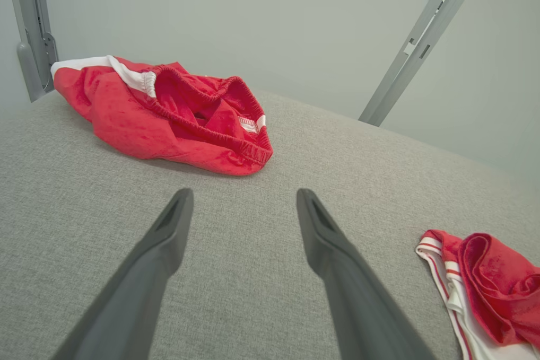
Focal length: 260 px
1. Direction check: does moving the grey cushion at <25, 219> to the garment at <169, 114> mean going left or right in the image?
right
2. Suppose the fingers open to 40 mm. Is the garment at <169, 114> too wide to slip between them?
yes
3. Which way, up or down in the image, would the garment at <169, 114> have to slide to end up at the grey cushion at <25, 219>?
down
